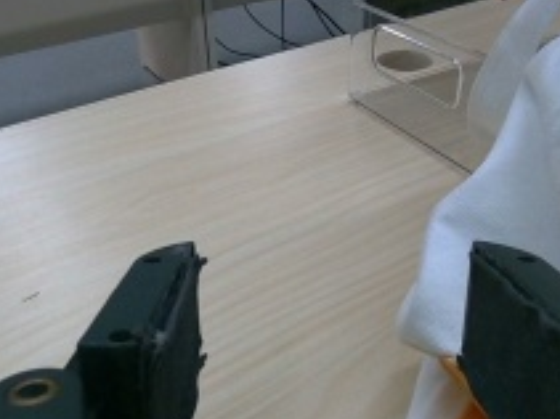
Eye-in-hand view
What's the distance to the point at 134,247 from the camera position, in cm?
The camera sees the point at 134,247 at a depth of 31.5 cm.
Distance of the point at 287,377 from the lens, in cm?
From the lens, the point at 287,377 is about 24.2 cm away.
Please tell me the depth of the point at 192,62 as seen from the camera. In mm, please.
The distance from the camera to the point at 192,62 is 1773 mm.
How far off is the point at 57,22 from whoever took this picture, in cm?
The distance between the lens and the point at 57,22 is 143.9 cm.
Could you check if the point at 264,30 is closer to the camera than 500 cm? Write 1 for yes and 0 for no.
1
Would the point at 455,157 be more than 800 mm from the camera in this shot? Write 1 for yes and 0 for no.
0
